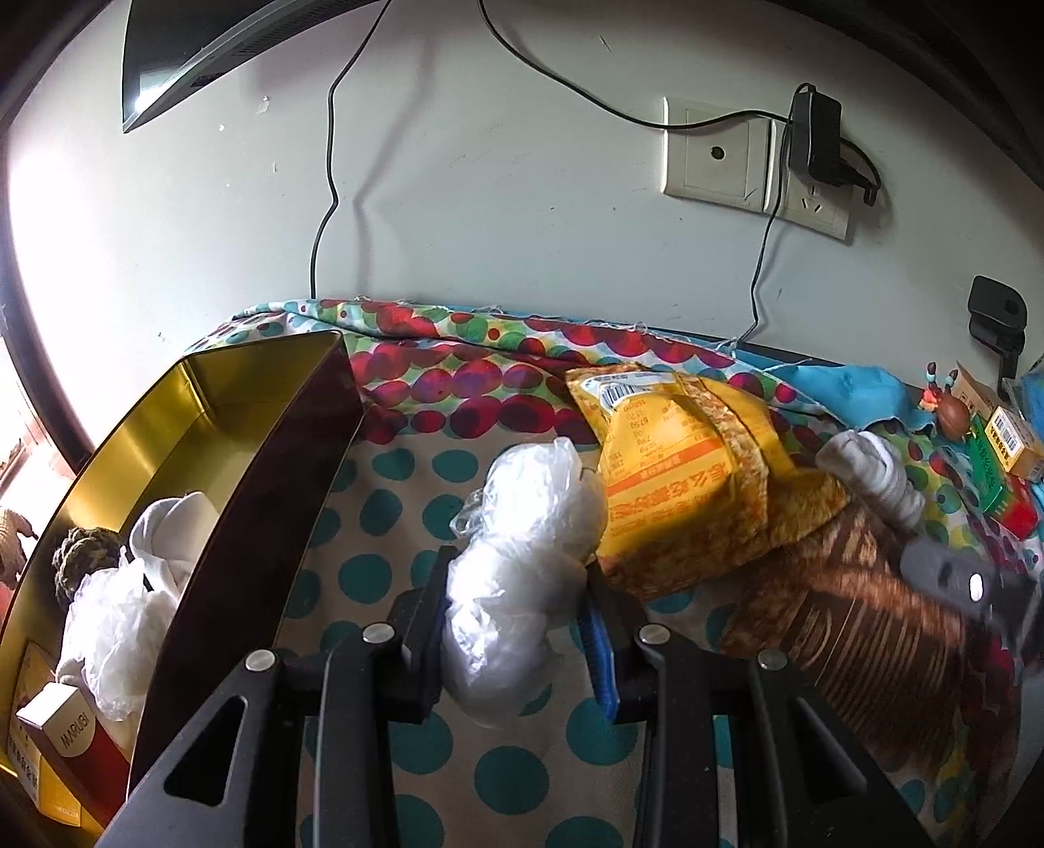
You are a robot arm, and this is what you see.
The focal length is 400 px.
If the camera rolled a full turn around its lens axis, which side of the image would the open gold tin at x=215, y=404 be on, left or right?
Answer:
Left
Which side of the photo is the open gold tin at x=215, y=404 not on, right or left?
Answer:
Right
